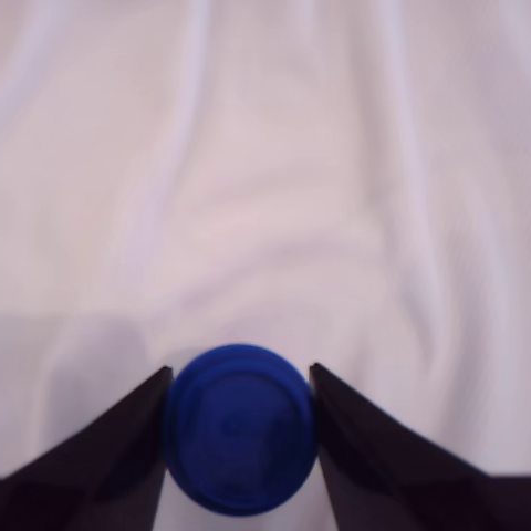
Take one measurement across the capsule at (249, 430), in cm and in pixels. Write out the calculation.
Physical size ≈ 3.2 cm
Edges: (163, 430), (315, 430)
Size in pixels = 315 − 163 = 152 px
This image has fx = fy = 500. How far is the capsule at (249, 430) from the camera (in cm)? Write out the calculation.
Distance from the camera = focal length × physical size / size in pixels = 500 × 3.2 / 152 = 10.5 cm
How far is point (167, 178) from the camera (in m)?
0.186
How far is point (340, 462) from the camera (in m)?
0.103
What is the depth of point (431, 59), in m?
0.198
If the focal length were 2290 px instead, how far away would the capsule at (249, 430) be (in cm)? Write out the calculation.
Distance from the camera = focal length × physical size / size in pixels = 2290 × 3.2 / 152 = 48.2 cm
